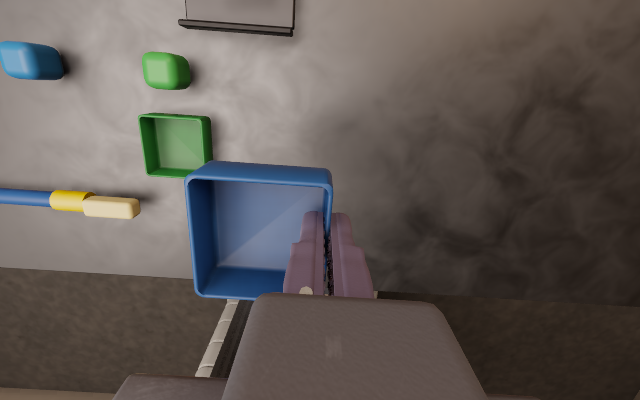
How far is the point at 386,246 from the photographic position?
1.345 feet

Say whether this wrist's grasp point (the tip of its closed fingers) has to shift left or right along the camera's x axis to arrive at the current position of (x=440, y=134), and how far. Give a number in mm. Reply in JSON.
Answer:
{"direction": "right", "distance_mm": 141}

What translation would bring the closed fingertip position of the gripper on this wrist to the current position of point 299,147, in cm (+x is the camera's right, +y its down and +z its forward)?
(-2.8, -7.9, 19.3)

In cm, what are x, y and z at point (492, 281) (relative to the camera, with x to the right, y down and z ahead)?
(25.0, 11.8, 42.9)

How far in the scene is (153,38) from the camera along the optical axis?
0.320 metres

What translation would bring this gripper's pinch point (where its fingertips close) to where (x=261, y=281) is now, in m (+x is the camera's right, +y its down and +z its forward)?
(-0.038, 0.033, 0.006)

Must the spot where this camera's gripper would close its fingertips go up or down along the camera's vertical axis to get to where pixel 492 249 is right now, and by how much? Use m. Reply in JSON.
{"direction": "down", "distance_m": 0.054}

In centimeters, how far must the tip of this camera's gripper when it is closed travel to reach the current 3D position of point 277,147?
21.6

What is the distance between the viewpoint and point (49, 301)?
4.535 ft

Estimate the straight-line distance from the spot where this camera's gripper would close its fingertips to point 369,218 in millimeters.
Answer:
236

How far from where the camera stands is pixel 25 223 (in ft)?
1.317

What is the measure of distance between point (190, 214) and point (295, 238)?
0.061 metres

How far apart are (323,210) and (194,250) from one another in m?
0.071

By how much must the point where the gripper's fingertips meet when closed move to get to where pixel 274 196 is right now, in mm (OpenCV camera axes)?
(-29, -16, 0)

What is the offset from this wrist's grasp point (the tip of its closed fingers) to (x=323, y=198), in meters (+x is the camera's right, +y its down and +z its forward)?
(-0.001, -0.015, 0.000)

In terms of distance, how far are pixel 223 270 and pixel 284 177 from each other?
0.080 m

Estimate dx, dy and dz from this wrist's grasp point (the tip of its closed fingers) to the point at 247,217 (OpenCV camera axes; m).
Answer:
(-0.046, -0.004, 0.005)

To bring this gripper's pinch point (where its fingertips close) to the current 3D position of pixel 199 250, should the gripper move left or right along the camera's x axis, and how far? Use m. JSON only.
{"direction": "left", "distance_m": 0.067}

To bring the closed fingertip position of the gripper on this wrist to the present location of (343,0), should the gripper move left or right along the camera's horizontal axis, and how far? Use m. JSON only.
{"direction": "right", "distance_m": 0.021}

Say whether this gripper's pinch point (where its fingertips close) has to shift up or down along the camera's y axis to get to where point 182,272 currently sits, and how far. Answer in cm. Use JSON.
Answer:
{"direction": "down", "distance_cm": 9.0}
